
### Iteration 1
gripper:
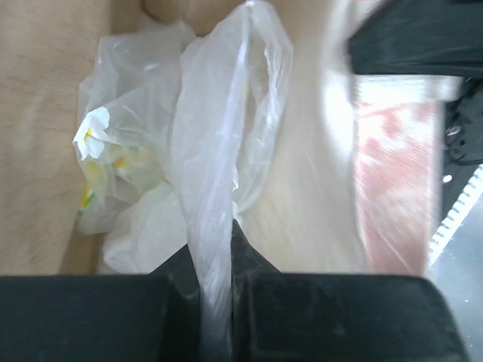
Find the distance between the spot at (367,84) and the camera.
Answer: 0.133 m
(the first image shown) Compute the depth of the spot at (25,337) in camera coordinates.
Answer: 0.029 m

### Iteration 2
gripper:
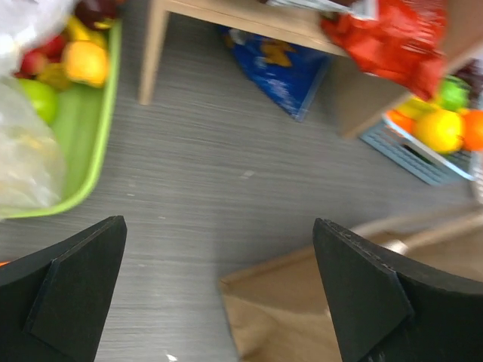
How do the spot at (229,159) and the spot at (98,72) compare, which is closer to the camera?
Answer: the spot at (98,72)

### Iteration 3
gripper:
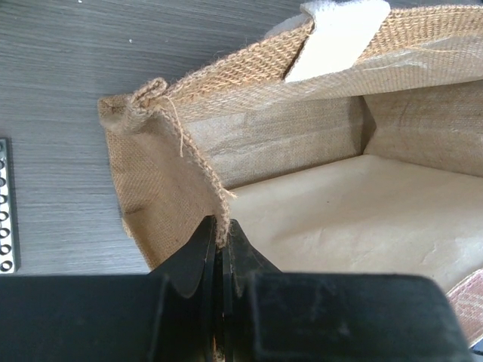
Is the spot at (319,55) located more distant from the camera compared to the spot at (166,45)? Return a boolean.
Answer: false
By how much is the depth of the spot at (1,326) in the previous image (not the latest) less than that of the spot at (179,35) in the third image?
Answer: 0.278 m
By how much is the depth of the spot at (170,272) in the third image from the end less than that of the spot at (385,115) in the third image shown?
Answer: 0.295 m

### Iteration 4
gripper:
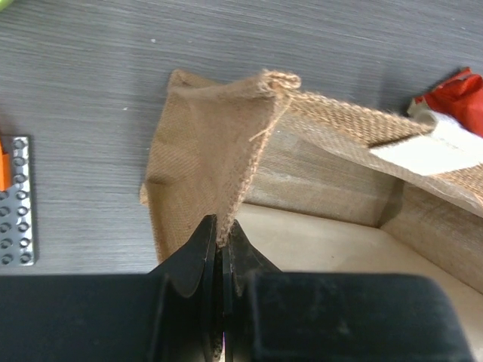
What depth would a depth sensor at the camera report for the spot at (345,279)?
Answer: 0.035 m
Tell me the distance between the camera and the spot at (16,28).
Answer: 0.279 m
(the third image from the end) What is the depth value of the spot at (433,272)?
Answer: 0.084 m
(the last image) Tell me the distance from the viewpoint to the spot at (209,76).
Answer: 0.344 m
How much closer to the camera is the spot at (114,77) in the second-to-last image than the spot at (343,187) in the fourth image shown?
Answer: 0.066 m
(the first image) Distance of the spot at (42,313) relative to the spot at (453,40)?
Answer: 0.137 m
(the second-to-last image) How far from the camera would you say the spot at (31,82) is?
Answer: 0.293 m
